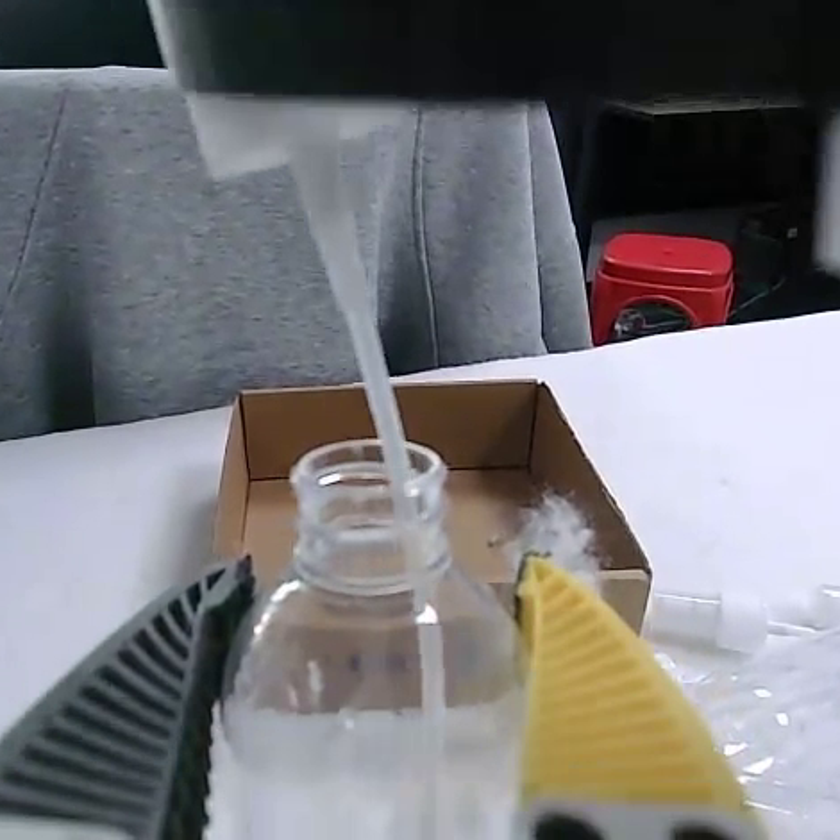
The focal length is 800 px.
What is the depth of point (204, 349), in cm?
51.1
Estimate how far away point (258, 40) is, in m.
0.090
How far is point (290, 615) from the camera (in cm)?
11.4
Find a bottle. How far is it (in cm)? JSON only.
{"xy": [333, 758], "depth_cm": 10.7}
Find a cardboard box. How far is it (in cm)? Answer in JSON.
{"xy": [504, 438], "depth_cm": 44.7}
